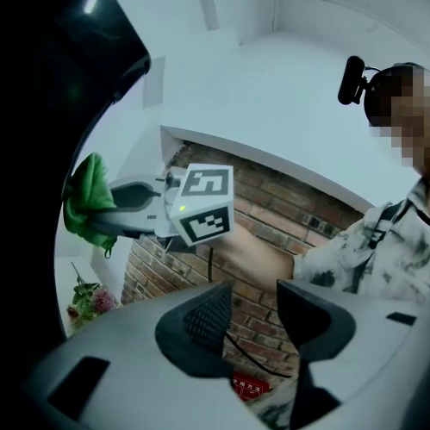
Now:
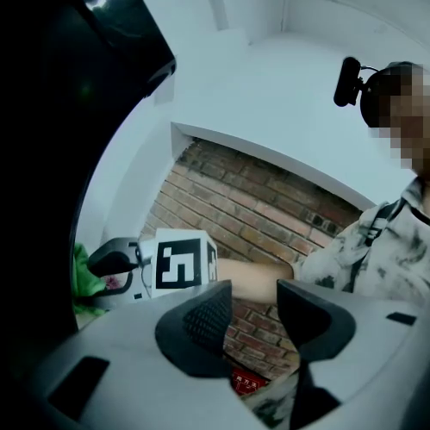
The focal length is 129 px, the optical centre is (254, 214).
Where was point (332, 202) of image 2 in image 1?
[328, 204]
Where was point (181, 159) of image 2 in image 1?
[172, 164]
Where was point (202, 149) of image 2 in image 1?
[193, 152]
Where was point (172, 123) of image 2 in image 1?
[162, 127]
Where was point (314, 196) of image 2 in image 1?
[310, 198]
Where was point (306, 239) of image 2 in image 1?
[303, 241]
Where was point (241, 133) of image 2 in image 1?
[233, 134]
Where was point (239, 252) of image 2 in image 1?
hidden
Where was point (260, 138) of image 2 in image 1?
[253, 139]
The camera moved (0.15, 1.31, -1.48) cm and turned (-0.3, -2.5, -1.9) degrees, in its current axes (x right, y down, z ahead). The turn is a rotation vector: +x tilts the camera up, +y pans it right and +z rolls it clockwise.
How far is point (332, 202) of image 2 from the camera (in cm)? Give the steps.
In image 1: (328, 204)
Lens distortion: too large to triangulate
Estimated depth ≈ 49.5 cm
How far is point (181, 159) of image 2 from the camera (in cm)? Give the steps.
In image 1: (172, 164)
Lens distortion: too large to triangulate
Estimated depth ≈ 59.2 cm
